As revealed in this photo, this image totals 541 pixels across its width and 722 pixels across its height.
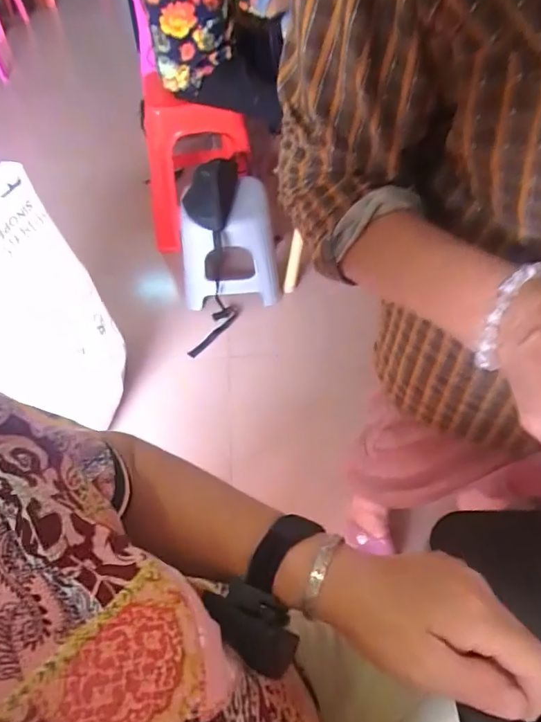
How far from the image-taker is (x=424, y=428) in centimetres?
52.0

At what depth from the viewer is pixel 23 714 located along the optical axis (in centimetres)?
16.0

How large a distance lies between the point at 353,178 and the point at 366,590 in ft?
0.895

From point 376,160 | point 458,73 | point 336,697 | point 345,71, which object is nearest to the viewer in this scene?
point 458,73

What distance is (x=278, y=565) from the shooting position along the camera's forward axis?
31.1 cm

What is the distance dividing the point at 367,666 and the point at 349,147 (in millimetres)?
446

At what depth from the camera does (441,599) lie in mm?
268

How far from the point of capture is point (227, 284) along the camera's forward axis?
145.4cm

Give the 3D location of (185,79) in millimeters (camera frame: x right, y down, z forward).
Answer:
(-244, -793, 1307)

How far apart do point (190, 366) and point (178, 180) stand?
3.179ft

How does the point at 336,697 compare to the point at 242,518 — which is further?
the point at 336,697

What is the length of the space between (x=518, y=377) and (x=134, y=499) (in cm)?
25.9

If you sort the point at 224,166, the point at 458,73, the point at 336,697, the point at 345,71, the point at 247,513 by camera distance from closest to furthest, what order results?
the point at 458,73 < the point at 345,71 < the point at 247,513 < the point at 336,697 < the point at 224,166

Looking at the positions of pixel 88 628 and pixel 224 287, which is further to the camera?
pixel 224 287

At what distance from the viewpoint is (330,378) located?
138.7cm

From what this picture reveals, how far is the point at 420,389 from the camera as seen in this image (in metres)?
0.484

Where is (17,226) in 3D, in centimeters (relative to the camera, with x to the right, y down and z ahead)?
(-45.0, -24.0, 80.2)

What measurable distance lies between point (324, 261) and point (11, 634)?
0.967 feet

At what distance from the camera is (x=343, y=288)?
4.749 feet

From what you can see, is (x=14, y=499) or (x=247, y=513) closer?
(x=14, y=499)

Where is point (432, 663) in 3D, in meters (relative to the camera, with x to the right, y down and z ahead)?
(0.085, 0.160, 0.252)

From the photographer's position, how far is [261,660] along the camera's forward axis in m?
0.292

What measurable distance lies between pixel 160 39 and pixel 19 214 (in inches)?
29.56
